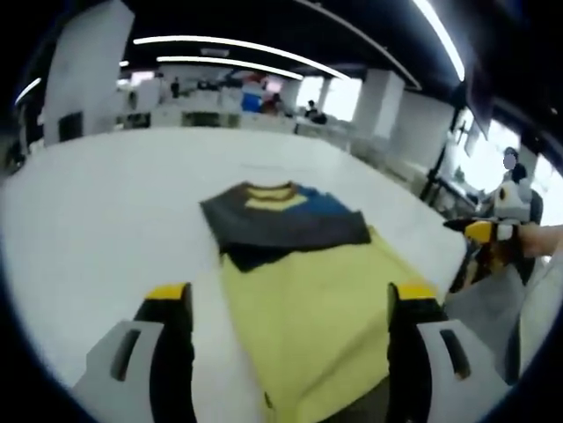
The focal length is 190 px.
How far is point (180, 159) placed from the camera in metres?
0.492

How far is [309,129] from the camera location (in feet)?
9.478

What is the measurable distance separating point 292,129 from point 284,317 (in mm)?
2666

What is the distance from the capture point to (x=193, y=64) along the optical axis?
4503mm

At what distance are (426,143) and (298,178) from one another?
16.317ft

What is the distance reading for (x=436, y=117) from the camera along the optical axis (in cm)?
328.8

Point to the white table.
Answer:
(97,203)

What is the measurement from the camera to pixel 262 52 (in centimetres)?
446.7

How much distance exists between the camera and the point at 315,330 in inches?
6.83

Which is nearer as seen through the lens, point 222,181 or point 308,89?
point 222,181

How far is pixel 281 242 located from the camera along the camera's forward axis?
279mm

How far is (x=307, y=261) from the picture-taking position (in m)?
0.270

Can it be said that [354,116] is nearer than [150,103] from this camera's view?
No

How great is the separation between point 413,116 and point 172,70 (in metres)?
7.780

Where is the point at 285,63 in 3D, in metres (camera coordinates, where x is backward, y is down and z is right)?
(-5.313, -5.087, -0.133)

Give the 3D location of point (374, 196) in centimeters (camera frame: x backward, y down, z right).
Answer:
(-59.6, -3.4, 29.2)

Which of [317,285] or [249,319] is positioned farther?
[317,285]

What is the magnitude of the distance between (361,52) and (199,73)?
5.261 meters

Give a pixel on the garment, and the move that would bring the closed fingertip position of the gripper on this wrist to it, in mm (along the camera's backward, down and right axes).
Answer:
(286, 225), offset (-207, -17, -2)
